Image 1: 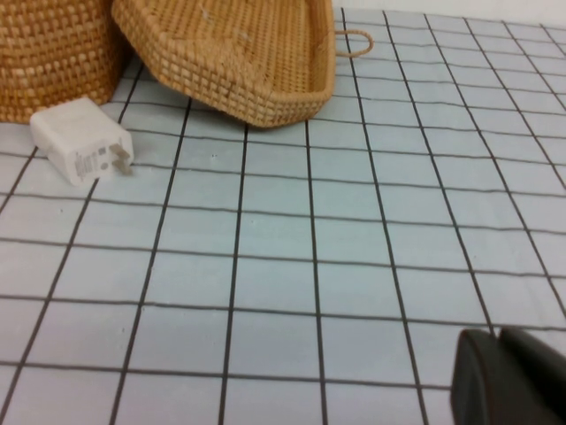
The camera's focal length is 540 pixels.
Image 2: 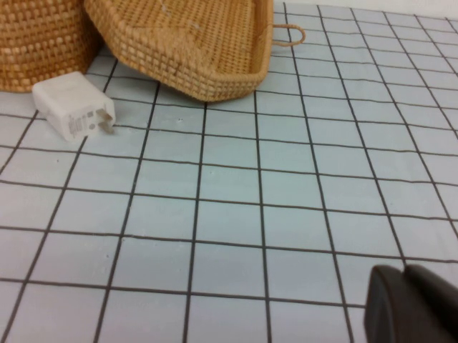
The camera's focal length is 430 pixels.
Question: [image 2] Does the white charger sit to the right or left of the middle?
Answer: Left.

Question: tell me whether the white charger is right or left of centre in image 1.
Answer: Left.

